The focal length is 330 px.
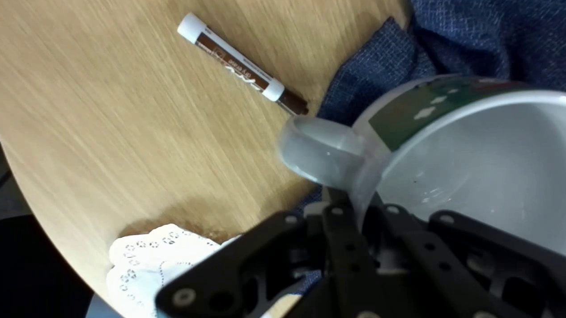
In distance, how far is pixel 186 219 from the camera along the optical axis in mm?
364

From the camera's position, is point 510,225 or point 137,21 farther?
point 137,21

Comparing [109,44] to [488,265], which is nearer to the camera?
[488,265]

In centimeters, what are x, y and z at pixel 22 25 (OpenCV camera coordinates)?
(-20.6, -10.6, 26.1)

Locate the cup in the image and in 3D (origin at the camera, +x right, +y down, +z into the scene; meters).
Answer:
(465, 168), at (0.112, 0.006, 0.201)

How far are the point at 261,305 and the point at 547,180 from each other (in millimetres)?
167

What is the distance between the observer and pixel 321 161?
15.3 cm

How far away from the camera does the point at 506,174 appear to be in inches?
7.43

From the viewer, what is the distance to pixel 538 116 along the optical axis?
0.160 m

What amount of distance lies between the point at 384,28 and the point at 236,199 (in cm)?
21.3

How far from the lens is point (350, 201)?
142 millimetres

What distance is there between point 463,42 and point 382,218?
16.0 cm

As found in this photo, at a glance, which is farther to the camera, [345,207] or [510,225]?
[510,225]

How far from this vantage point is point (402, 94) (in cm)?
15.1

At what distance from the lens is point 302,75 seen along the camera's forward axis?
0.878ft

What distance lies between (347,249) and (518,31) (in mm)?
225

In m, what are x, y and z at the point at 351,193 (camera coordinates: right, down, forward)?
(0.030, 0.015, 0.143)

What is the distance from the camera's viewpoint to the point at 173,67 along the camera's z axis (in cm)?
27.2
